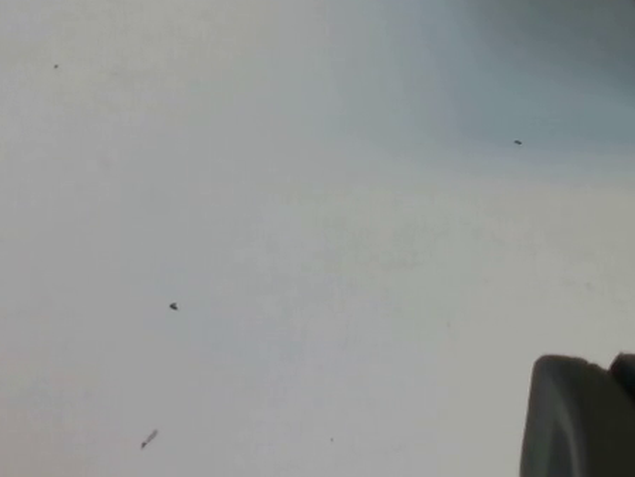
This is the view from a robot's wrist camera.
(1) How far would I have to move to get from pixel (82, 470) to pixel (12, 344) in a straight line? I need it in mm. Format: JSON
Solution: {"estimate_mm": 52}
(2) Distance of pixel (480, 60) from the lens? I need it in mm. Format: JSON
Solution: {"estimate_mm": 416}
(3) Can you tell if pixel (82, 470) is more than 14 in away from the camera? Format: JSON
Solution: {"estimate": false}
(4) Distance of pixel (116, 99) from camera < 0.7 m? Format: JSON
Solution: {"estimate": true}
